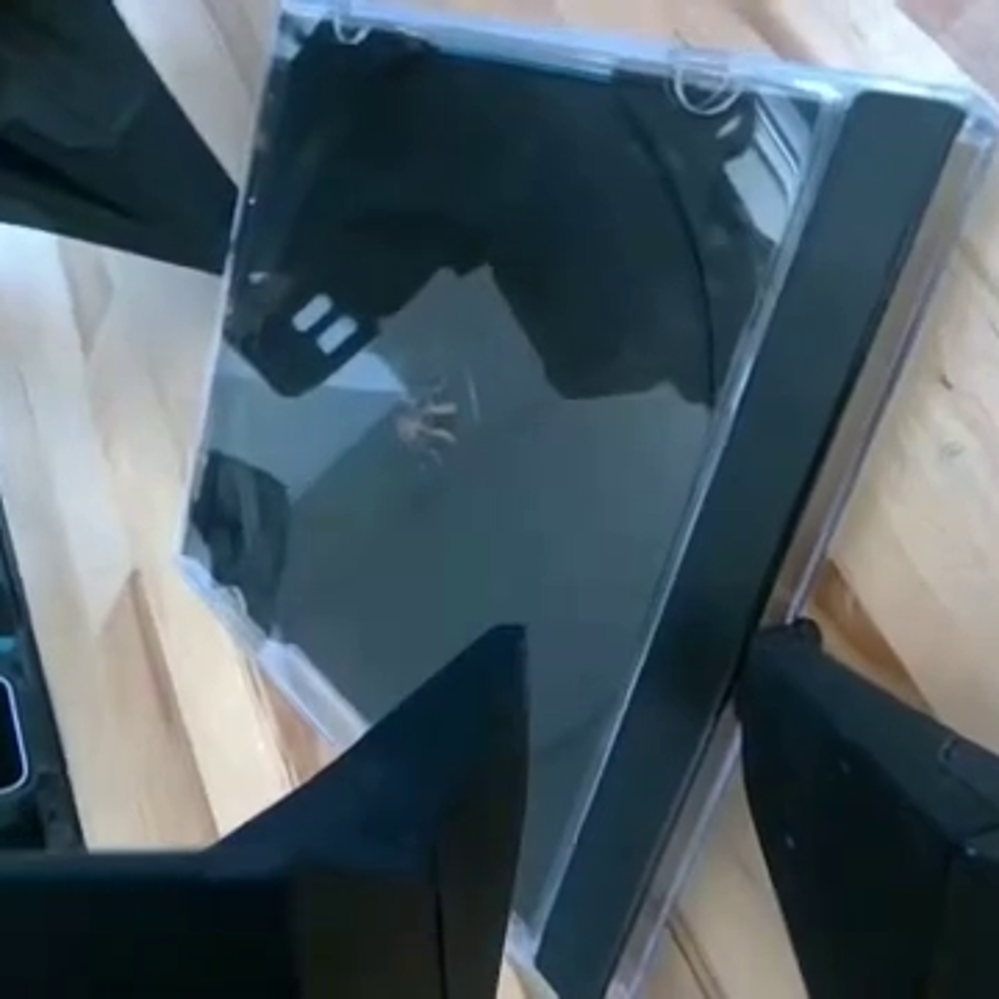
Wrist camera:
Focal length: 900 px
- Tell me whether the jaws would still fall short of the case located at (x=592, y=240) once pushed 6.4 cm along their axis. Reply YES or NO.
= NO
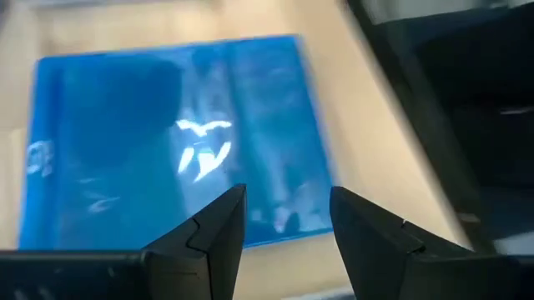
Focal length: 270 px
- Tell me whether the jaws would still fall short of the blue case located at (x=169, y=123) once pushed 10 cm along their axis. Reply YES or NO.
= NO
